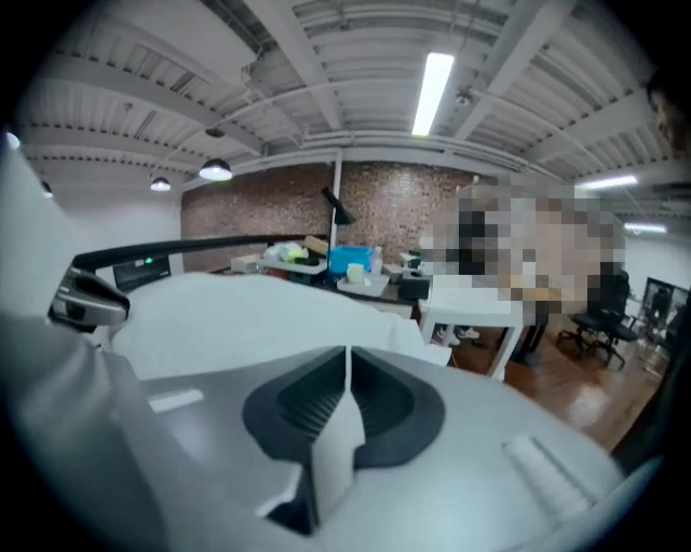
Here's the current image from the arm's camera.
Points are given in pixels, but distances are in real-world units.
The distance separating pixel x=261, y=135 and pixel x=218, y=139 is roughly 1.0 m.
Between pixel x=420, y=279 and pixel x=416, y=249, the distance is 2.3 m.
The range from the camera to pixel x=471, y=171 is 2.2 m.
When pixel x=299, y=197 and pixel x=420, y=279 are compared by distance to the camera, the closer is pixel x=420, y=279.
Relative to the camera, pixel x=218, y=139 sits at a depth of 2.4 m.
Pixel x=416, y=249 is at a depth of 2.7 m.
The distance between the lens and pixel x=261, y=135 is 2.5 m.
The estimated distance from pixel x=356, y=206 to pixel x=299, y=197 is 1.2 m.
